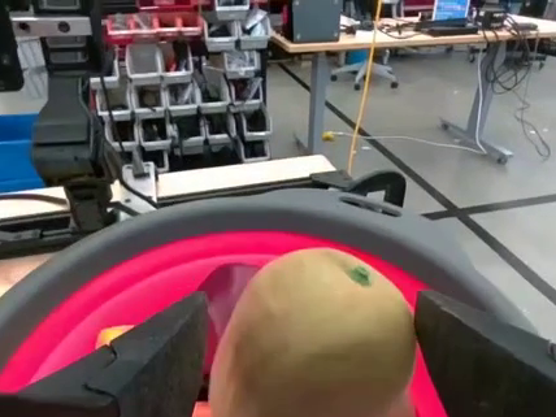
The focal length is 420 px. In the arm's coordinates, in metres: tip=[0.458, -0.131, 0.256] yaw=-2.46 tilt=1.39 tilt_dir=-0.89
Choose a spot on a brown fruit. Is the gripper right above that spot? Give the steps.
Brown fruit: pixel (315, 341)
Spot straight below the gripper: (310, 308)
Offset right in the picture ~ -0.001 m
Offset up in the picture ~ -0.012 m
Picture right, in the arm's axes = (cos(yaw), sin(yaw)) = (cos(-2.46), sin(-2.46)) = (-0.777, -0.630)
Picture up, in the arm's axes = (-sin(yaw), cos(yaw)) = (0.630, -0.777)
Move = offset right * picture right + offset up * picture up = -0.001 * (-0.777, -0.630) + (-0.012) * (0.630, -0.777) = (-0.007, 0.010) m
Target = tip + move = (0.458, -0.131) + (-0.007, 0.010) = (0.451, -0.121) m
Distance to move = sqrt((-0.007)**2 + 0.010**2) = 0.012 m
Lined up (within 0.02 m)? 0.012 < 0.02, so yes
